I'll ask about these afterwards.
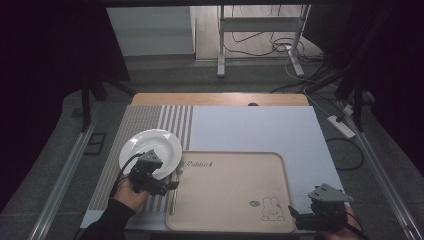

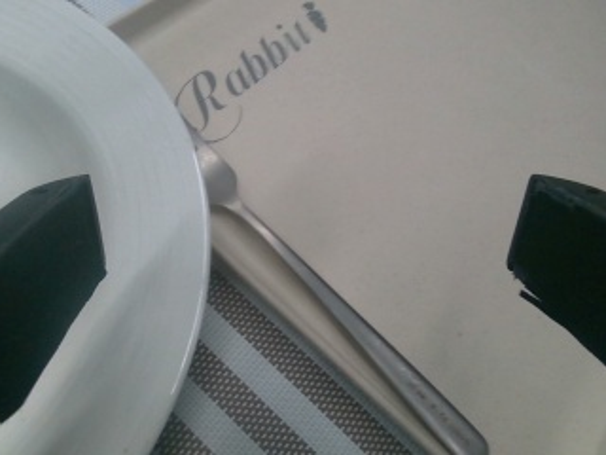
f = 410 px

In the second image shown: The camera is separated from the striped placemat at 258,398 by 14.3 centimetres.
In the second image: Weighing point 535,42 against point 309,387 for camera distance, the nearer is point 309,387.
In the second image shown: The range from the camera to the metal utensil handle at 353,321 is 15.5 centimetres.
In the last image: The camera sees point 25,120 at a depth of 14.3 centimetres.
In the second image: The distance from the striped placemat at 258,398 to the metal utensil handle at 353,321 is 4.4 centimetres.
